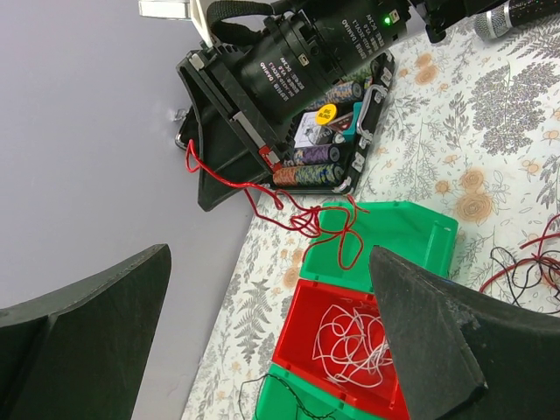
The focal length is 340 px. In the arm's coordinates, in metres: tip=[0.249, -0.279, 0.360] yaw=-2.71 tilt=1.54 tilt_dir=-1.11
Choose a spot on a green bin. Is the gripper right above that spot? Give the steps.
Green bin: pixel (411, 236)
Going straight down, the gripper lands at: (502, 379)
Error right in the picture ≈ -0.047 m
Error up in the picture ≈ 0.191 m
Picture right, in the arm's axes = (cos(yaw), sin(yaw)) = (cos(-2.71), sin(-2.71)) = (-0.908, -0.418)
Picture up, in the arm's axes = (-sin(yaw), cos(yaw)) = (0.418, -0.908)
Move = error right * picture right + error up * picture up = -0.047 * (-0.908, -0.418) + 0.191 * (0.418, -0.908) = (0.123, -0.154) m
Goal = tip + move = (0.249, -0.279) + (0.123, -0.154) = (0.372, -0.433) m
Distance to move = sqrt(0.123^2 + (-0.154)^2) = 0.197 m
Lined up (within 0.02 m)? 0.197 >= 0.02, so no
